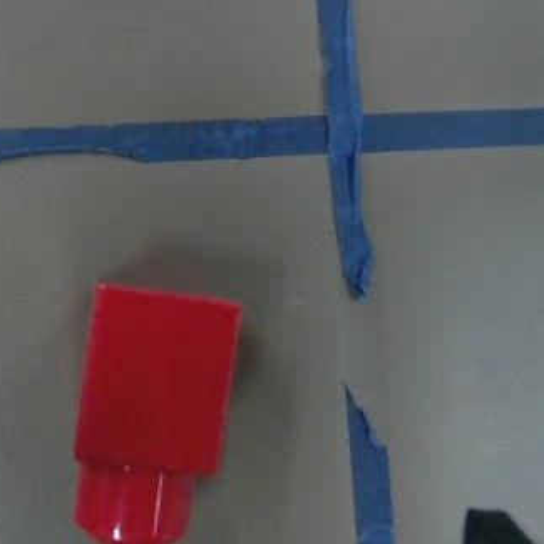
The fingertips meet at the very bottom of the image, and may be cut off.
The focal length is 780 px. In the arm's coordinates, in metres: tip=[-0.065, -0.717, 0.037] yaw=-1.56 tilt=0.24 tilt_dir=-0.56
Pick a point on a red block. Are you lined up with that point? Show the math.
Red block: pixel (148, 412)
Spot straight below the gripper: (195, 493)
Offset right in the image ≈ -0.015 m
Offset up in the image ≈ 0.024 m
Image right, in the arm's axes = (cos(yaw), sin(yaw)) = (cos(-1.56), sin(-1.56)) = (0.011, -1.000)
Image up, in the arm's axes = (-sin(yaw), cos(yaw)) = (1.000, 0.011)
Move = offset right × image right + offset up × image up = -0.015 × (0.011, -1.000) + 0.024 × (1.000, 0.011) = (0.024, 0.015) m
Goal = tip + move = (-0.065, -0.717) + (0.024, 0.015) = (-0.041, -0.702) m
Length of the move = √(0.024² + 0.015²) = 0.028 m
Lined up (within 0.02 m)? 0.028 ≥ 0.02, so no
